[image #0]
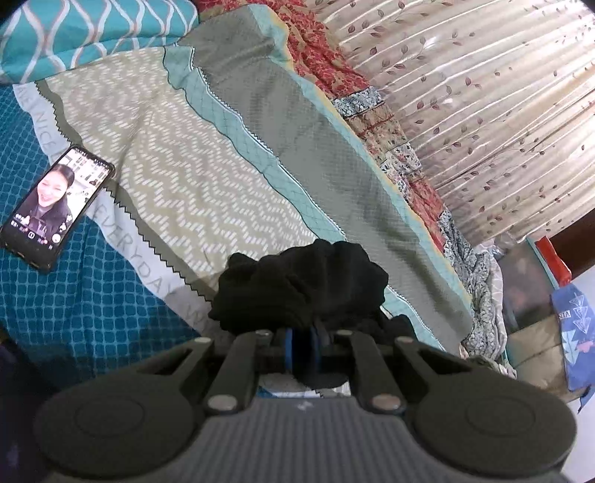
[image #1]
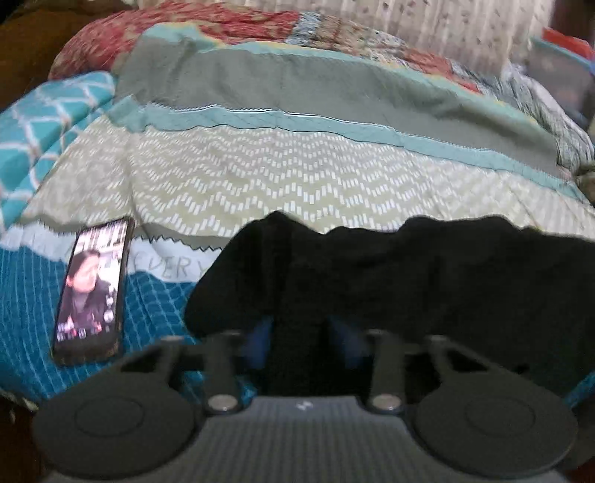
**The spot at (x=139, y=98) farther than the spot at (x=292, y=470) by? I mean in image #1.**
41.8 centimetres.

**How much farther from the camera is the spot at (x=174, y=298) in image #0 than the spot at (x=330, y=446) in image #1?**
21.8 centimetres.

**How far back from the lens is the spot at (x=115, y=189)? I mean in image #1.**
27.7 centimetres.

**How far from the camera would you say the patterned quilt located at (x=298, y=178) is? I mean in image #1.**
30.7 centimetres.

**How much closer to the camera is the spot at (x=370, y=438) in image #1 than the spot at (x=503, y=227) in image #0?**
130.5 centimetres.

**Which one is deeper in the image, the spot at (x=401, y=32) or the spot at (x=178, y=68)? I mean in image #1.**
The spot at (x=401, y=32).

